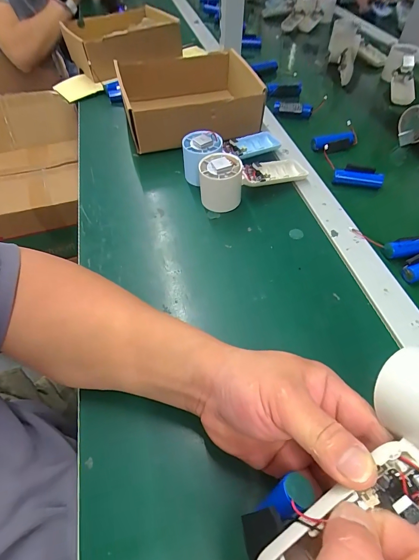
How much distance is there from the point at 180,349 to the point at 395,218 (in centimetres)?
54.7

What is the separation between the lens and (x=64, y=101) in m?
0.63

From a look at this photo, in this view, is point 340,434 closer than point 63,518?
Yes

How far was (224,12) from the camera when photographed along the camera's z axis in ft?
1.87

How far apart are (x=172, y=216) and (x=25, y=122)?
1.689 ft

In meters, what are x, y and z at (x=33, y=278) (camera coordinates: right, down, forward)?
(-0.147, -0.001, 0.259)

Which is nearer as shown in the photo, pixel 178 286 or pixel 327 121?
pixel 178 286

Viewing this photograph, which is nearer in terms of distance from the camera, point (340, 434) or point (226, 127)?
point (340, 434)

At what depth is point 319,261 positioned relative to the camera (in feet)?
1.16

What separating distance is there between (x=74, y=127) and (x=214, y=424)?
71.4 cm

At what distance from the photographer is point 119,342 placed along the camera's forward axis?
23.1cm

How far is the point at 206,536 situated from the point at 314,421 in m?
0.15

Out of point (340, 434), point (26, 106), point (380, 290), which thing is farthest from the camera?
point (26, 106)

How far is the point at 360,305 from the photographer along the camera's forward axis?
0.32m

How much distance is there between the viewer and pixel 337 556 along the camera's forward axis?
11.6 centimetres

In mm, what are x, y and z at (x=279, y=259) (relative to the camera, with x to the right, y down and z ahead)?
(81, -24, 357)

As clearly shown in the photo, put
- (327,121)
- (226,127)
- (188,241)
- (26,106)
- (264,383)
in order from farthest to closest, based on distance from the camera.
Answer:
1. (26,106)
2. (327,121)
3. (226,127)
4. (188,241)
5. (264,383)

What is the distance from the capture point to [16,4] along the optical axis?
849 millimetres

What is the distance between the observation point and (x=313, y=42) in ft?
2.87

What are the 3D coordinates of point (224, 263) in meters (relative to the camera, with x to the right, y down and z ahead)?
(0.017, -0.019, 0.353)

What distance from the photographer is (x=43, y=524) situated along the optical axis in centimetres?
22.5

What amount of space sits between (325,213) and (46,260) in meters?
0.33

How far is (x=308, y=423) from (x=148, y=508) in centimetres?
15.9
